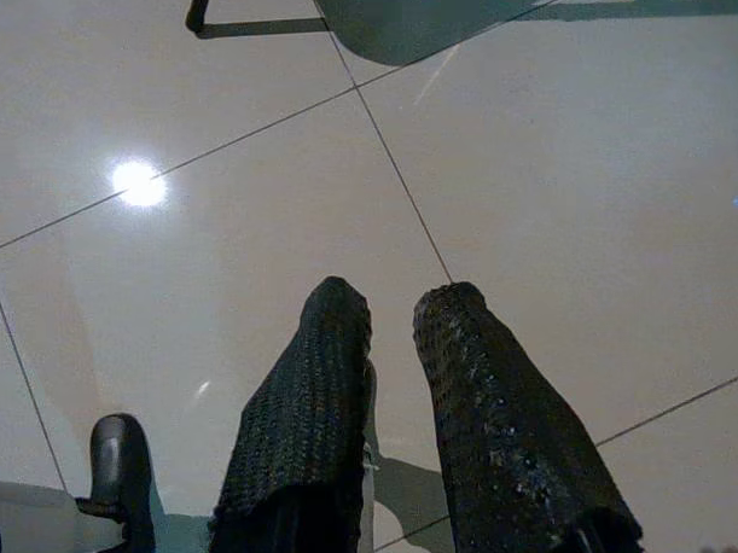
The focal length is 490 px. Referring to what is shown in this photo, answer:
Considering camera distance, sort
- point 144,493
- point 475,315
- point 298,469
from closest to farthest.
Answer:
1. point 298,469
2. point 475,315
3. point 144,493

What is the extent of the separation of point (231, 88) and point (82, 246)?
1.022ft

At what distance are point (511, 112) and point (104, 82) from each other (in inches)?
23.80

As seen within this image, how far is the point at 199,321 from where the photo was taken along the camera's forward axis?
0.67m

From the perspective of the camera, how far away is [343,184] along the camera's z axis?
694 mm

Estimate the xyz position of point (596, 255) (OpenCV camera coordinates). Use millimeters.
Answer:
(315, -29, 677)

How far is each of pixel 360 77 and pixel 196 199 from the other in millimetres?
299

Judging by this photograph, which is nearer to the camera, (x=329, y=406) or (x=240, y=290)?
(x=329, y=406)

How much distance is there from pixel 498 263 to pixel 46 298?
2.065ft

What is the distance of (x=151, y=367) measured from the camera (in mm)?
661

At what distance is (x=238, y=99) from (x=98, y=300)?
34.7 cm

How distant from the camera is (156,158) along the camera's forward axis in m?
0.70

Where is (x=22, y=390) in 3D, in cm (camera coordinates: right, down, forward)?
(-47.2, 15.5, 66.0)

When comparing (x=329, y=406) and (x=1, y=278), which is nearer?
(x=329, y=406)

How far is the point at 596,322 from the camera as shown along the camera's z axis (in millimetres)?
672

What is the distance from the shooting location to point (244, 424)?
0.07m

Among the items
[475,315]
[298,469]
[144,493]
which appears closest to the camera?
[298,469]

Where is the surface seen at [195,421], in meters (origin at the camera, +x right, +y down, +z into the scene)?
(-0.232, 0.194, 0.651)

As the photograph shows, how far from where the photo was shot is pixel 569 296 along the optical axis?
0.68 metres

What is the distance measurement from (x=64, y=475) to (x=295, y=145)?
0.54 meters

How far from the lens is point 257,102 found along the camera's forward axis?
27.87 inches

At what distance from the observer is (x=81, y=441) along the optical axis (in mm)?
647
